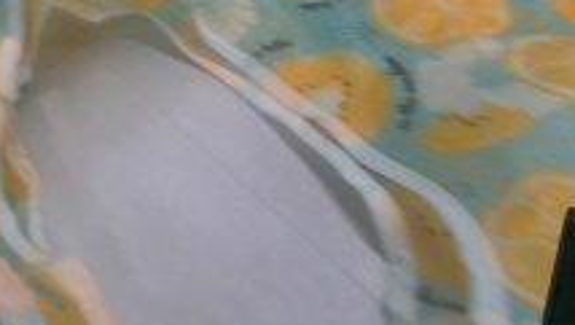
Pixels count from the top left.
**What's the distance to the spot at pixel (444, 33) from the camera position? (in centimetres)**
22.1 cm

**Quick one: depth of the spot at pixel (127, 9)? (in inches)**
8.8 in

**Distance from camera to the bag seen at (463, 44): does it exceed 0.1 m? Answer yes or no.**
yes

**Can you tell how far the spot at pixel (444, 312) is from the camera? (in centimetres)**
16.3 cm

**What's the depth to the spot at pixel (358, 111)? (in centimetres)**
20.7 cm

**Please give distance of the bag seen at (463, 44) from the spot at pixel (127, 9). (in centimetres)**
12.3 cm

